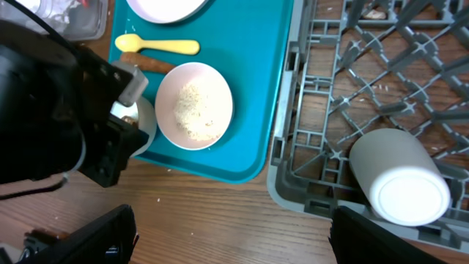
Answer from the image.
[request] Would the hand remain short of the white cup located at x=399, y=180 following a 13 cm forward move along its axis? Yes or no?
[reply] No.
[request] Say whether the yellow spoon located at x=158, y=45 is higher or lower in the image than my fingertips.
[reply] Higher.
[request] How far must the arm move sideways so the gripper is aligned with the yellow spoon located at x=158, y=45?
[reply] 12.2 cm to the left.
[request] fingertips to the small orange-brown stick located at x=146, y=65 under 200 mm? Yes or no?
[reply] No.
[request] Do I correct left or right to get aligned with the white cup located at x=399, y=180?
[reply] Right.
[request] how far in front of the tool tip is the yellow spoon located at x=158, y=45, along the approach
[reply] 33.3 cm.
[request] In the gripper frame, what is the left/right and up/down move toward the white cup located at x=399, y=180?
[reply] 13.9 cm to the right; 4.7 cm down.
